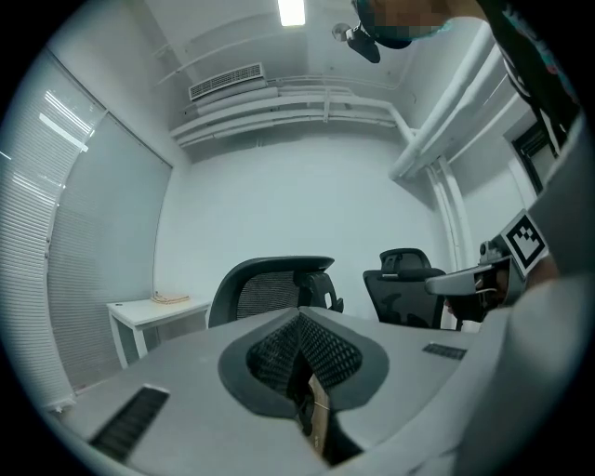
how far away is point column 297, row 224 from the camera in this shot
Report lengths in m. Just the number.
1.37
Distance of point column 263, row 287 from camera < 0.43 metres?
yes
Give me the range from the camera to point column 284, row 127. Report lengths in m. Just the number.
1.70
Point column 400, row 241 is how far from the camera, in m? Just the number.
1.27
In this picture, how far from the camera is point column 337, row 112, in m? Just the number.
1.29
Estimate the distance between the camera and point column 364, row 169. Report lengths in m. Just the number.
1.48
What's the range from the camera to point column 191, row 129, in m? Just the number.
1.27
